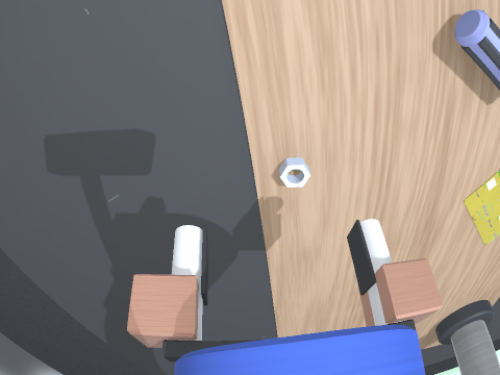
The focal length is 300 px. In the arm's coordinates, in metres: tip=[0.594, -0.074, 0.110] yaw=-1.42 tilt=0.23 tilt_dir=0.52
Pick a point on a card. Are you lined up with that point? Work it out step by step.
Card: at (496, 203)
Where the gripper would land: (274, 149)
Error right in the picture ≈ 0.200 m
Error up in the picture ≈ -0.035 m
Picture right, in the arm's axes = (cos(yaw), sin(yaw)) = (cos(-1.42), sin(-1.42)) = (0.150, -0.989)
Picture up, in the arm's axes = (-sin(yaw), cos(yaw)) = (0.989, 0.150)
Move = error right × picture right + error up × picture up = 0.200 × (0.150, -0.989) + (-0.035) × (0.989, 0.150) = (-0.005, -0.203) m
Goal = tip + move = (0.594, -0.074) + (-0.005, -0.203) = (0.589, -0.277) m
Length of the move = √((-0.005)² + (-0.203)²) = 0.203 m
Lined up (within 0.02 m)? 0.203 ≥ 0.02, so no
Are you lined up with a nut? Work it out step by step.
Nut: at (294, 178)
Where the gripper would land: (274, 149)
Error right in the picture ≈ 0.013 m
Error up in the picture ≈ -0.018 m
Picture right, in the arm's axes = (cos(yaw), sin(yaw)) = (cos(-1.42), sin(-1.42)) = (0.150, -0.989)
Picture up, in the arm's axes = (-sin(yaw), cos(yaw)) = (0.989, 0.150)
Move = error right × picture right + error up × picture up = 0.013 × (0.150, -0.989) + (-0.018) × (0.989, 0.150) = (-0.016, -0.016) m
Goal = tip + move = (0.594, -0.074) + (-0.016, -0.016) = (0.578, -0.090) m
Length of the move = √((-0.016)² + (-0.016)²) = 0.023 m
Lined up (within 0.02 m)? 0.023 ≥ 0.02, so no
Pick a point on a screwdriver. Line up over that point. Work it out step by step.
Screwdriver: at (497, 59)
Where the gripper would land: (274, 149)
Error right in the picture ≈ 0.114 m
Error up in the picture ≈ 0.079 m
Picture right, in the arm's axes = (cos(yaw), sin(yaw)) = (cos(-1.42), sin(-1.42)) = (0.150, -0.989)
Picture up, in the arm's axes = (-sin(yaw), cos(yaw)) = (0.989, 0.150)
Move = error right × picture right + error up × picture up = 0.114 × (0.150, -0.989) + 0.079 × (0.989, 0.150) = (0.095, -0.101) m
Goal = tip + move = (0.594, -0.074) + (0.095, -0.101) = (0.689, -0.175) m
Length of the move = √(0.095² + (-0.101)²) = 0.139 m
Lined up before moving (within 0.02 m)? 0.139 ≥ 0.02, so no
